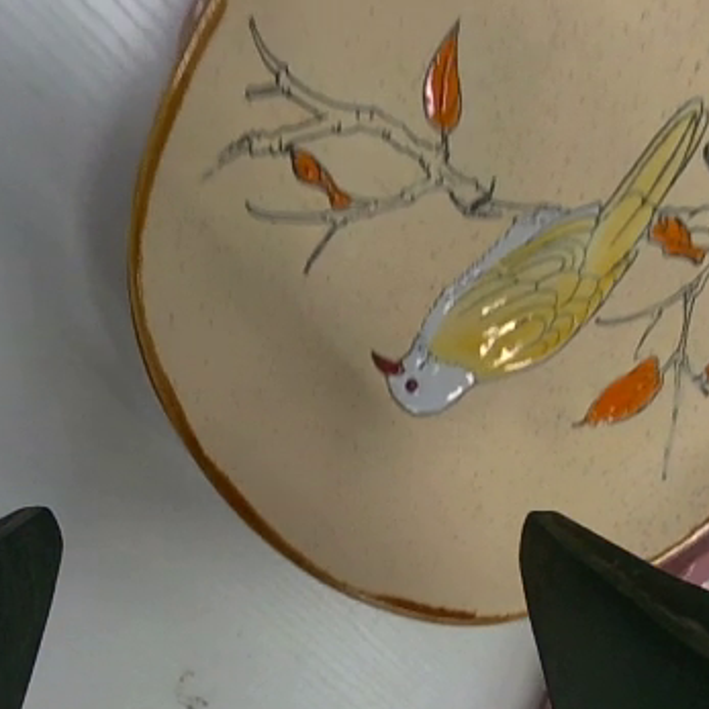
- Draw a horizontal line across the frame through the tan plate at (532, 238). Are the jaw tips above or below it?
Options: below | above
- below
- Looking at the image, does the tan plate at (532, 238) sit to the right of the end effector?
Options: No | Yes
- Yes
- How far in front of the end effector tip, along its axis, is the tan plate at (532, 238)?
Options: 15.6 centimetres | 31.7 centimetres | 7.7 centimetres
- 7.7 centimetres
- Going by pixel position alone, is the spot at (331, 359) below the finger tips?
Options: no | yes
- no
